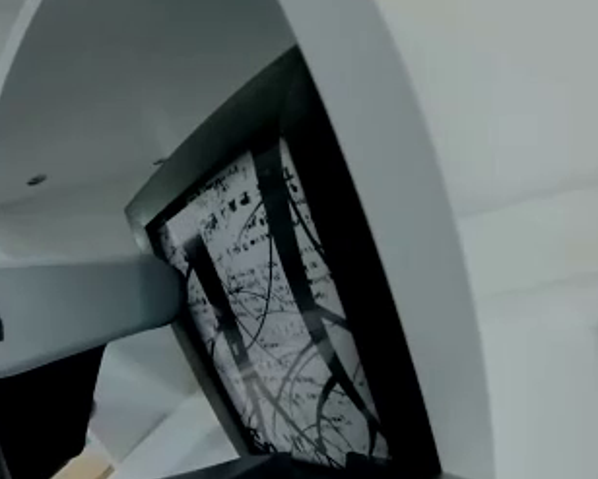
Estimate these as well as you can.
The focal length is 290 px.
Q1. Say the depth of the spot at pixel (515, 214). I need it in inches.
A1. It's 9 inches away.

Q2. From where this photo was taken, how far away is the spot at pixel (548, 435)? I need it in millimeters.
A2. 94 millimeters.

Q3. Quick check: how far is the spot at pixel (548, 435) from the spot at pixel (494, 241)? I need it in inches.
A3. approx 7 inches

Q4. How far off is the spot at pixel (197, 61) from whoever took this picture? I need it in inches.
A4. Depth: 13 inches.

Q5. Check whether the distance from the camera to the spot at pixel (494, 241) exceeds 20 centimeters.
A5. yep

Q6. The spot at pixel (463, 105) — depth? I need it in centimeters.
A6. Roughly 24 centimeters.

